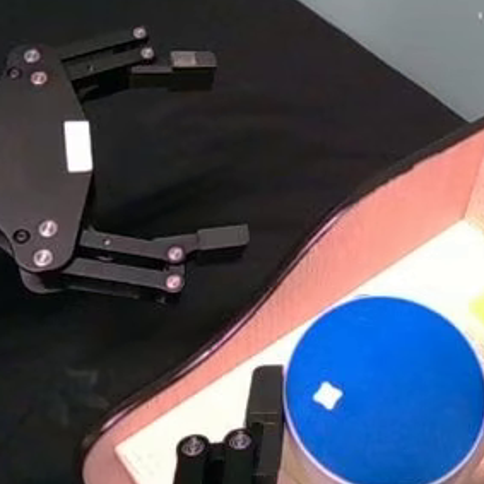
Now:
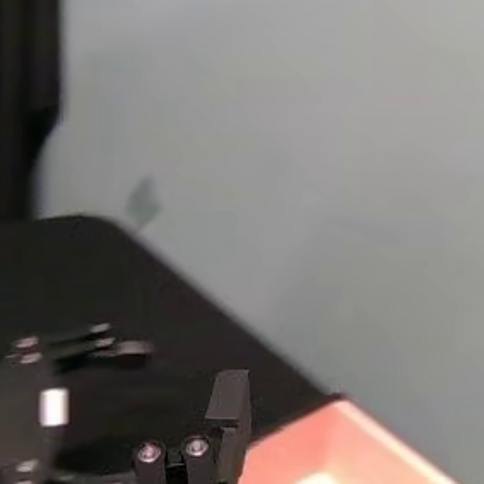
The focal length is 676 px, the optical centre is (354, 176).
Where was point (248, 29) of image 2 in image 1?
out of view
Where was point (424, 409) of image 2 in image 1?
out of view
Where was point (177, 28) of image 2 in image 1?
out of view
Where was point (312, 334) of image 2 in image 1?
[435, 44]
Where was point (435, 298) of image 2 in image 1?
out of view
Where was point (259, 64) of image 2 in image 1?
out of view
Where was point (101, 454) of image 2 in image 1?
[187, 191]
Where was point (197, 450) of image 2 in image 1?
on the gripper
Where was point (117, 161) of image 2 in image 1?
out of view
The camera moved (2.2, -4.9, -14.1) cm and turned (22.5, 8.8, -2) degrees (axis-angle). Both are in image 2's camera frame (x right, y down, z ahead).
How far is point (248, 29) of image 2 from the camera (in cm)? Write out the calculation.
Match in image 1: out of view, so can't triangulate
Depth by eye ≈ 67.4 cm
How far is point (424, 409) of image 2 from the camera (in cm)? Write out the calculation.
Match in image 1: out of view, so can't triangulate
Depth by eye ≈ 56.9 cm
